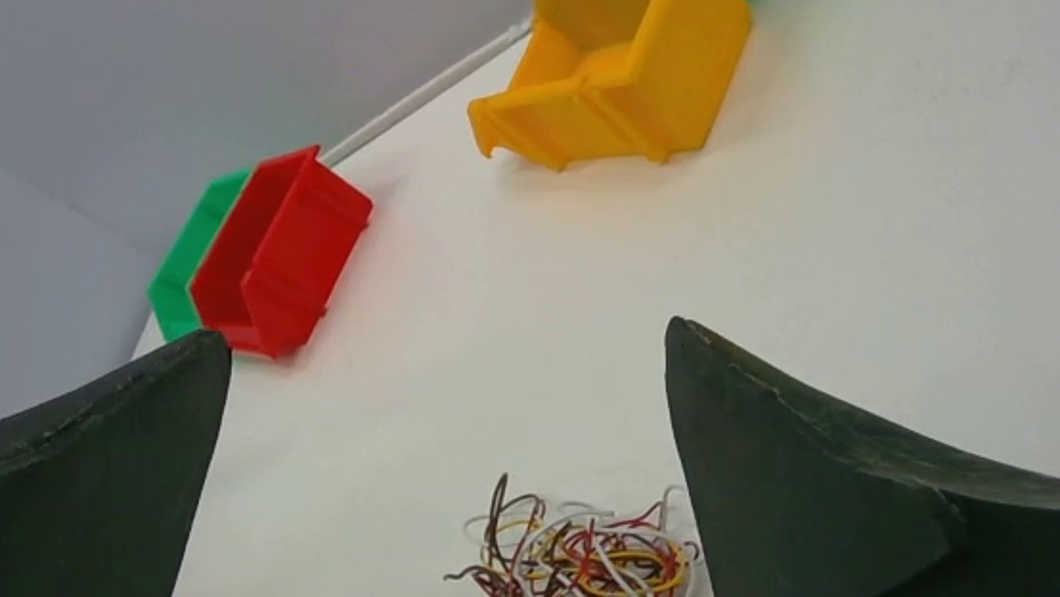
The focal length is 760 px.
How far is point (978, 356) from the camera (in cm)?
27.1
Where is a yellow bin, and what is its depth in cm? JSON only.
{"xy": [634, 48], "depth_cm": 38.9}
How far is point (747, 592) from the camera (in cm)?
10.6
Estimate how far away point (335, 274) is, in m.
0.661
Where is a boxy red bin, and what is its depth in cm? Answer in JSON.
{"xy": [282, 247], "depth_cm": 62.1}
